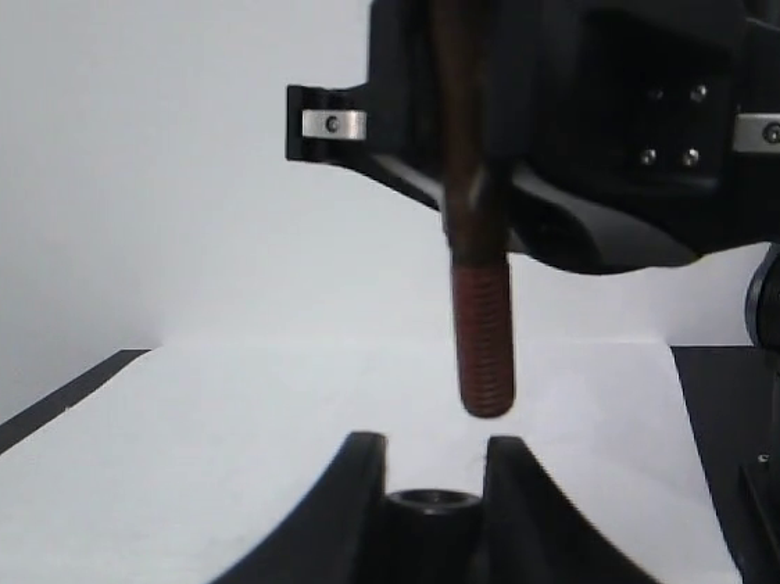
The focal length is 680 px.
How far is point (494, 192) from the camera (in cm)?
9.7
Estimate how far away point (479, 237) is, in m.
0.099
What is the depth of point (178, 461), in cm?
57.1
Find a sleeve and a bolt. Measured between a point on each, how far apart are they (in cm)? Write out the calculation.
Sleeve: pixel (430, 534), depth ~ 10.5 cm
Bolt: pixel (482, 333), depth ~ 10.5 cm
Offset across the image ~ 3.2 cm
Depth offset = 10.5 - 10.5 = 0.0 cm
Straight-line distance = sqrt(offset across the image**2 + depth offset**2) = sqrt(3.2**2 + 0.0**2) = 3.2 cm
